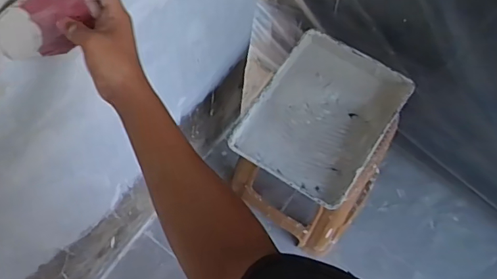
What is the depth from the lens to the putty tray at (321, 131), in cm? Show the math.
Opposite edges: (361, 53), (280, 180)
True size across the view ≈ 34.0 cm
Size in the image = sqrt((361 - 280)^2 + (180 - 53)^2) = 151 px
Focal length ≈ 470 px
Distance = focal length * true size / size in the image = 470 * 34.0 / 151 = 105.8 cm
